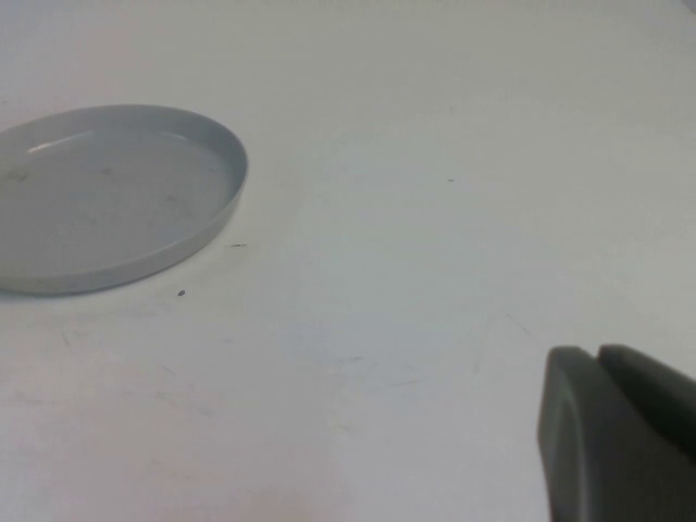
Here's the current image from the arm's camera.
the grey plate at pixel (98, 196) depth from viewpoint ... 0.411 m
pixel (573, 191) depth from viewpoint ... 0.421 m
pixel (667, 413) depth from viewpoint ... 0.091 m
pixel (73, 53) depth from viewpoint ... 0.597 m
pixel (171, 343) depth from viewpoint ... 0.319 m
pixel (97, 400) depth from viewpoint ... 0.292 m
